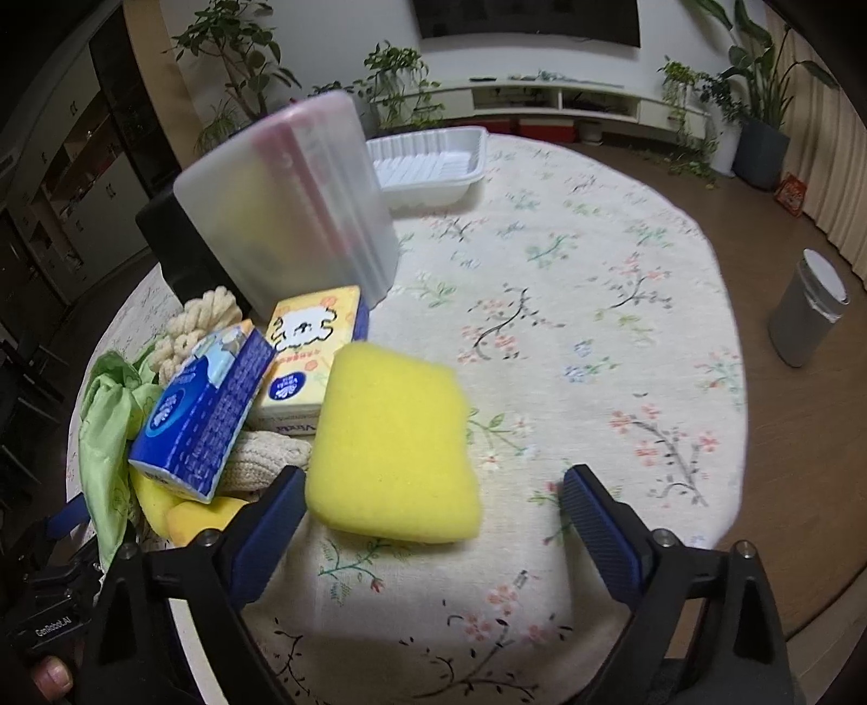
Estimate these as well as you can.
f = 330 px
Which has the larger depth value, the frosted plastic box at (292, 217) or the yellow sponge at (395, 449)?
frosted plastic box
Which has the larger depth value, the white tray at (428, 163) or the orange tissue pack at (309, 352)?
white tray
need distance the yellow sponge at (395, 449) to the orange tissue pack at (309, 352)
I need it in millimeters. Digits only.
72
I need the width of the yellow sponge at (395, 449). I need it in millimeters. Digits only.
52
